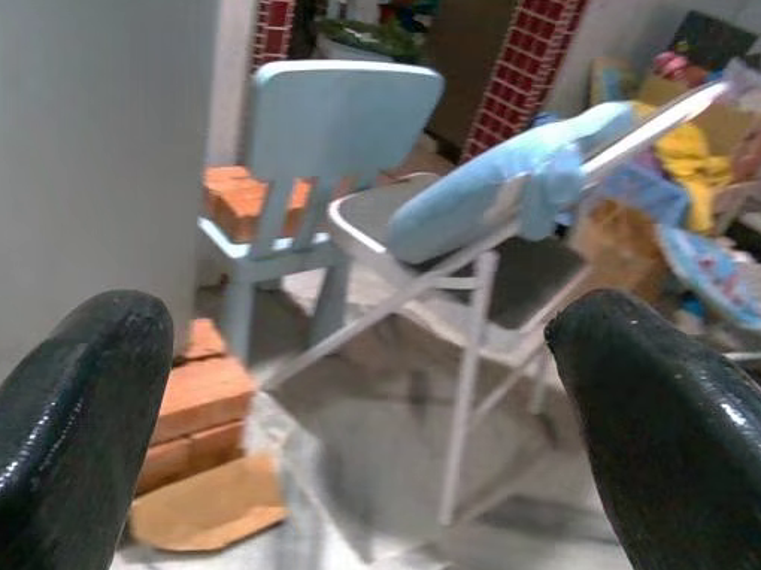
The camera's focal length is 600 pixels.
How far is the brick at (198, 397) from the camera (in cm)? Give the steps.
Physical span ≈ 10.3 cm
Edges: (188, 363), (207, 427)
Span in pixels = √((207 − 188)² + (427 − 363)²) = 67 px
Distance = focal length × physical span / span in pixels = 600 × 10.3 / 67 = 92.2 cm
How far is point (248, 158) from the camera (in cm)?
89.1
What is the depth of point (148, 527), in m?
0.855
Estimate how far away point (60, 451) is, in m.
0.062
